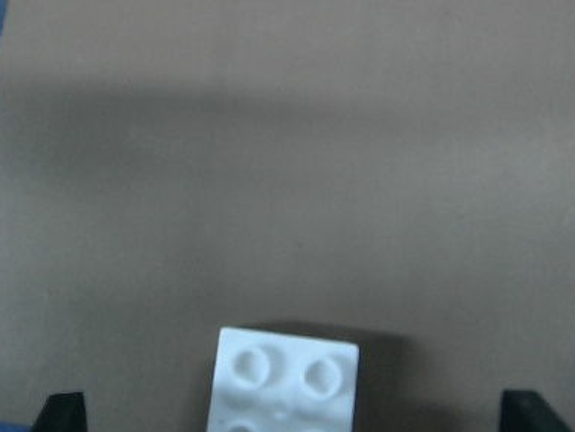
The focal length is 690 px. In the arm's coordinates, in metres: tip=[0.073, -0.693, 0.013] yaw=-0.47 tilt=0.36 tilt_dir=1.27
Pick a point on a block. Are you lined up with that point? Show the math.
Block: at (280, 420)
Going straight down, the gripper lands at: (296, 402)
Error right in the picture: about -0.004 m
Error up in the picture: about -0.003 m
Picture right, in the arm's axes = (cos(yaw), sin(yaw)) = (cos(-0.47), sin(-0.47)) = (0.892, -0.453)
Picture up, in the arm's axes = (-sin(yaw), cos(yaw)) = (0.453, 0.892)
Move = error right * picture right + error up * picture up = -0.004 * (0.892, -0.453) + (-0.003) * (0.453, 0.892) = (-0.005, -0.001) m
New position = tip + move = (0.073, -0.693) + (-0.005, -0.001) = (0.068, -0.694) m
Distance to move = sqrt((-0.005)^2 + (-0.001)^2) = 0.005 m
Lined up (within 0.02 m)? 0.005 < 0.02, so yes
